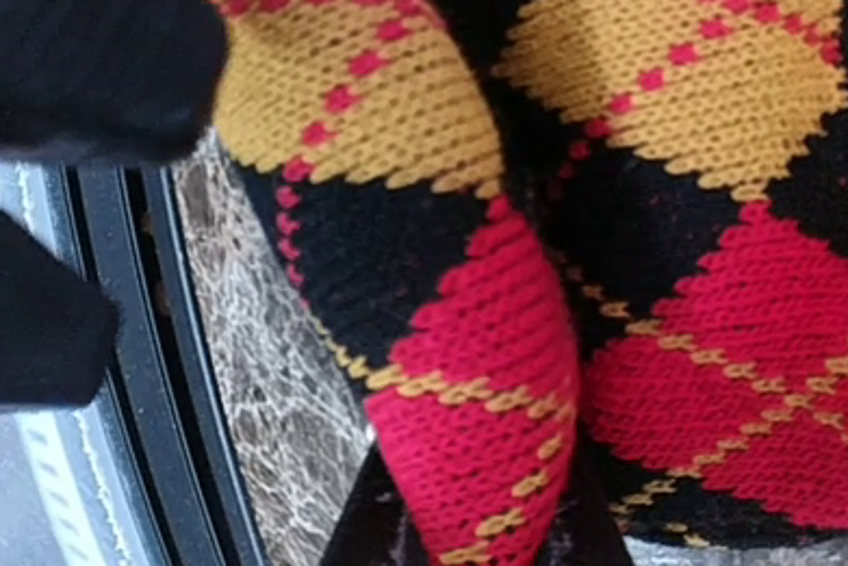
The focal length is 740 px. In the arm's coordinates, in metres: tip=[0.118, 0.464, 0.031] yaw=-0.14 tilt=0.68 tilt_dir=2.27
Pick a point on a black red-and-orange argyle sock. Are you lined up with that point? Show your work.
Black red-and-orange argyle sock: pixel (825, 57)
Spot straight below the gripper: (553, 381)
Error right in the image ≈ 0.033 m
Error up in the image ≈ 0.043 m
Image right, in the arm's axes = (cos(yaw), sin(yaw)) = (cos(-0.14), sin(-0.14)) = (0.990, -0.140)
Image up, in the arm's axes = (-sin(yaw), cos(yaw)) = (0.140, 0.990)
Move = error right × image right + error up × image up = 0.033 × (0.990, -0.140) + 0.043 × (0.140, 0.990) = (0.039, 0.038) m
Target = tip + move = (0.118, 0.464) + (0.039, 0.038) = (0.157, 0.502) m
Length of the move = √(0.039² + 0.038²) = 0.054 m
Lined up (within 0.02 m)? 0.054 ≥ 0.02, so no
